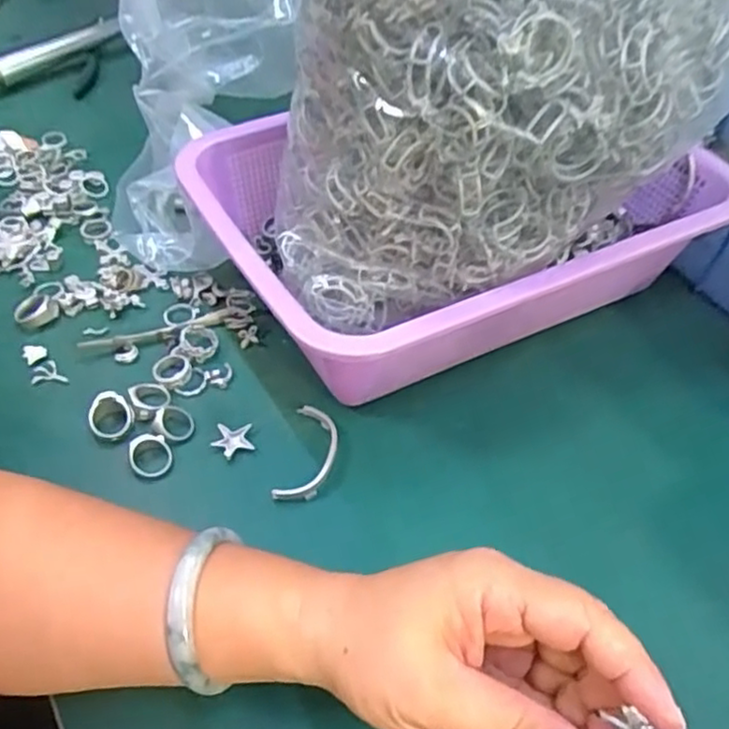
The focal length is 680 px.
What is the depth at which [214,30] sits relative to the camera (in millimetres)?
615

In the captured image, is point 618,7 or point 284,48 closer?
point 618,7

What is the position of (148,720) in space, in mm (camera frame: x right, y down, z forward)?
(-96, 158, 275)

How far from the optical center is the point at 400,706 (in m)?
0.214

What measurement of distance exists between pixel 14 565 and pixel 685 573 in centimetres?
31.7

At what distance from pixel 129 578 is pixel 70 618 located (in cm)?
2.9

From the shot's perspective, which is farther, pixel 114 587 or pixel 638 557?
pixel 638 557

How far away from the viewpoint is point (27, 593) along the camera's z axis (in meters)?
0.250

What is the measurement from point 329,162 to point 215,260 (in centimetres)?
15.3

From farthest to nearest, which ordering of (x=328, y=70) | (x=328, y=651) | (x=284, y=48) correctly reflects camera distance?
(x=284, y=48) > (x=328, y=70) > (x=328, y=651)

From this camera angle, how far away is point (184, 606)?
9.81 inches

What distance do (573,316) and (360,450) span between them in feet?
0.582

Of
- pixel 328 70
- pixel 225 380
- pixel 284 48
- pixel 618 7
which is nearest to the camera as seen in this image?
pixel 618 7

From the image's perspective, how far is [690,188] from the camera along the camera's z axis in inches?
18.25

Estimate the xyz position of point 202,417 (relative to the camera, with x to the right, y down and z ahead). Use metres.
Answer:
(-0.097, 0.033, 0.395)

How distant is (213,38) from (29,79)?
180mm

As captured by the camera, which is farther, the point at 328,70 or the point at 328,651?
the point at 328,70

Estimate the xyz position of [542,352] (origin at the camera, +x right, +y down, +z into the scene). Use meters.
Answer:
(0.111, -0.004, 0.449)

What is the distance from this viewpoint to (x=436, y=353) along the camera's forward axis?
0.381m

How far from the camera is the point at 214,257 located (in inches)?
19.07

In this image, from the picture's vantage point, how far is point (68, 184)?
21.31 inches

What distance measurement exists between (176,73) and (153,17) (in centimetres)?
4.0

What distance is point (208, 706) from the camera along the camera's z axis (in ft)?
0.927
